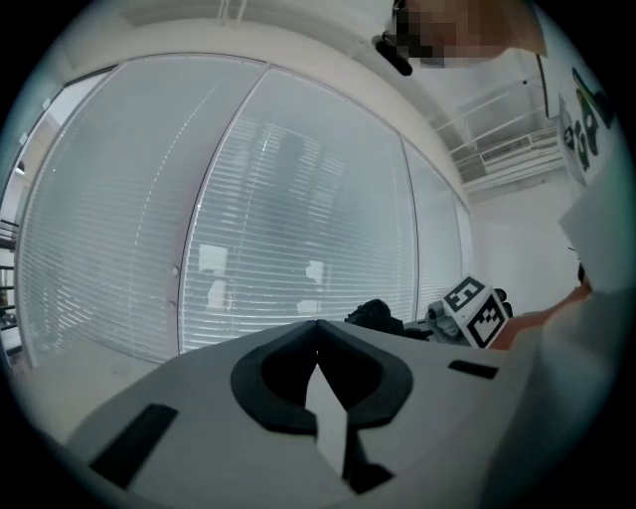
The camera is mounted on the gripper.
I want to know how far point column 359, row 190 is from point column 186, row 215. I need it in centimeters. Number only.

68.1

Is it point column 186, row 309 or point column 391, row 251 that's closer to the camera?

point column 186, row 309

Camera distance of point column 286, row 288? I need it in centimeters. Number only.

46.5

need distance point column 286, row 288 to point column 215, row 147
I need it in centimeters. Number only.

54.4

